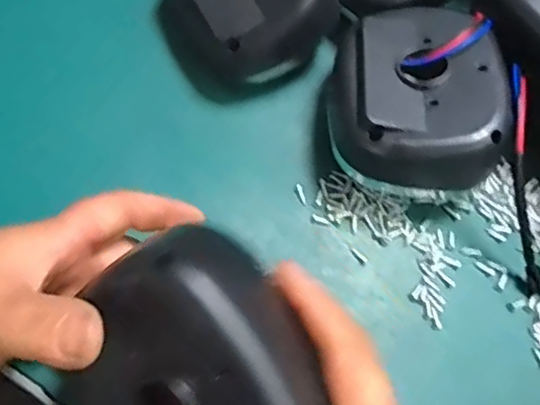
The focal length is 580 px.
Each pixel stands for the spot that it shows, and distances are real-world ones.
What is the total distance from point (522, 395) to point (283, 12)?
25.1cm

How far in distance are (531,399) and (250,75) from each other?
0.787 ft

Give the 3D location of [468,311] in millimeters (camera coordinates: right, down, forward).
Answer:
(111, 58, 369)

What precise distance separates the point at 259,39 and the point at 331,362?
193 millimetres

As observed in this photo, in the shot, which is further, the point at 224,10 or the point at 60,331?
the point at 224,10

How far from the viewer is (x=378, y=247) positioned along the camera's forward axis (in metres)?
0.374

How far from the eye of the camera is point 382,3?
1.225 feet

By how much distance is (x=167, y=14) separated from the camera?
40.1 cm

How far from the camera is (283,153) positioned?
388mm

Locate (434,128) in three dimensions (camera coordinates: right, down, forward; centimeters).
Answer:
(8.7, -4.3, 32.6)

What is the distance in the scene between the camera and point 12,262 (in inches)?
9.84

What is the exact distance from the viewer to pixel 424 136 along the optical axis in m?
0.325

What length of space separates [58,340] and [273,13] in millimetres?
227

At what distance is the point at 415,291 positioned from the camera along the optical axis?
36.9 cm

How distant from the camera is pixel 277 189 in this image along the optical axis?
1.250 feet

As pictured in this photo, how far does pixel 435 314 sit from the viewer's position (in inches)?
14.39

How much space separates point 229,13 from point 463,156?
0.526ft

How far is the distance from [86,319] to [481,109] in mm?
233

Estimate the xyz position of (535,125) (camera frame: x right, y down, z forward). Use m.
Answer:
(0.174, -0.055, 0.407)
